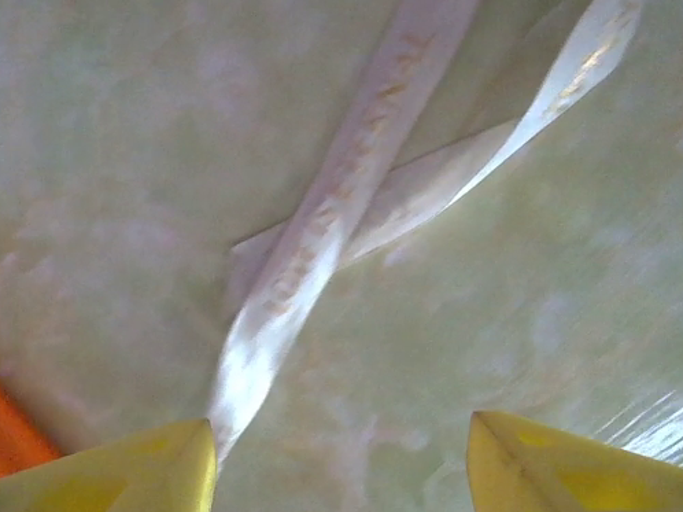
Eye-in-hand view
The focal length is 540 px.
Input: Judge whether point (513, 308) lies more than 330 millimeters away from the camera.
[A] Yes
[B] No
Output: [B]
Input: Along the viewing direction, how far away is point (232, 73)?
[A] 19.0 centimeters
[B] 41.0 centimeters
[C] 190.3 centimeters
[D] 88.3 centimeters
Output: [A]
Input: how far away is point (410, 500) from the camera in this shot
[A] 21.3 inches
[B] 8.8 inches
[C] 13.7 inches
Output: [B]
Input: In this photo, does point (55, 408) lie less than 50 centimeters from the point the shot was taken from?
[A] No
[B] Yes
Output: [B]
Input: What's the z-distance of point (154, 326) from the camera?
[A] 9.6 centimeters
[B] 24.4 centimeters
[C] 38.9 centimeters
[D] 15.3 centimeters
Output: [B]
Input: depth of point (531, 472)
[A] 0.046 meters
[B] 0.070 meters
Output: [B]
